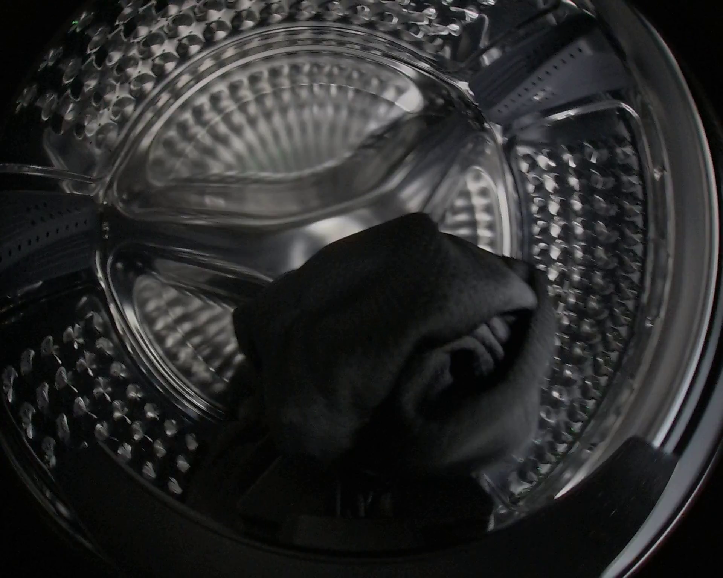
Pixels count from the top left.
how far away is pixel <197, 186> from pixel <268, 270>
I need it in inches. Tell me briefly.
The distance is about 4 inches.
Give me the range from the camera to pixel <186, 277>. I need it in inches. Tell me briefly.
That's 5 inches.
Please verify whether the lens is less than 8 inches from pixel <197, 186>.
Yes
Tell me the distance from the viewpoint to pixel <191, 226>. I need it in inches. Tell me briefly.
Roughly 5 inches.
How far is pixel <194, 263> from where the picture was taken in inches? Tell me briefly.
Depth: 5 inches.
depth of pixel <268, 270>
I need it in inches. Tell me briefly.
That's 5 inches.
